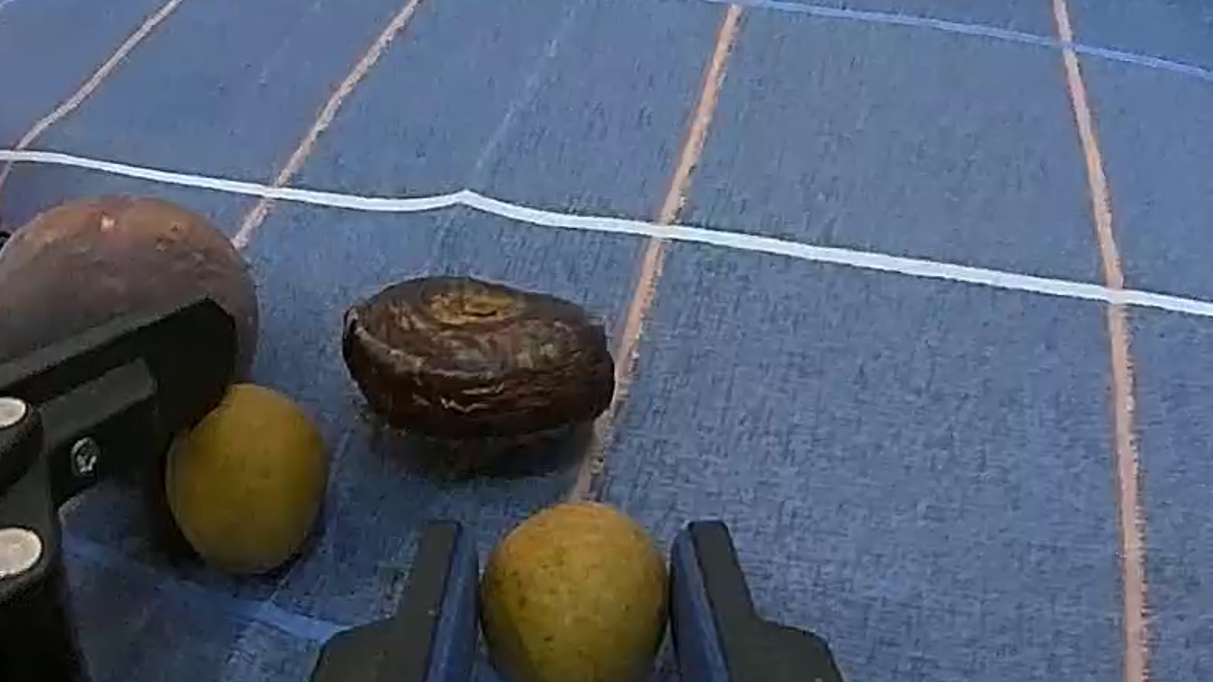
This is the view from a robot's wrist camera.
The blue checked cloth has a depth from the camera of 206 mm.
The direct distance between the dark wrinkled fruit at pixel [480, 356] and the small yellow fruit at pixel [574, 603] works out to 40 mm.
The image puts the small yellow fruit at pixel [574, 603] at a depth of 114 mm.
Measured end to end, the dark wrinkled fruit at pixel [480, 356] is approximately 41 mm.
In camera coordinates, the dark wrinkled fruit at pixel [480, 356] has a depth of 137 mm.
